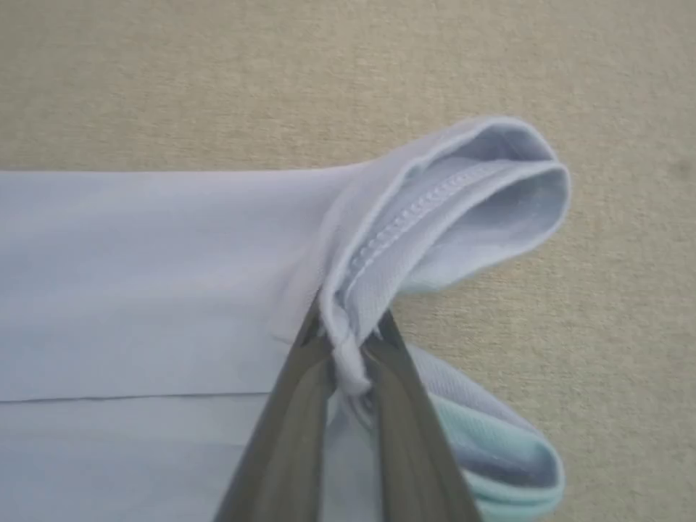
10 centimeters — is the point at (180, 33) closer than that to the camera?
No
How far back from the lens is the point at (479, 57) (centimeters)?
21
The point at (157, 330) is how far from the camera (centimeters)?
15
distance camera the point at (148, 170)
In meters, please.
0.18
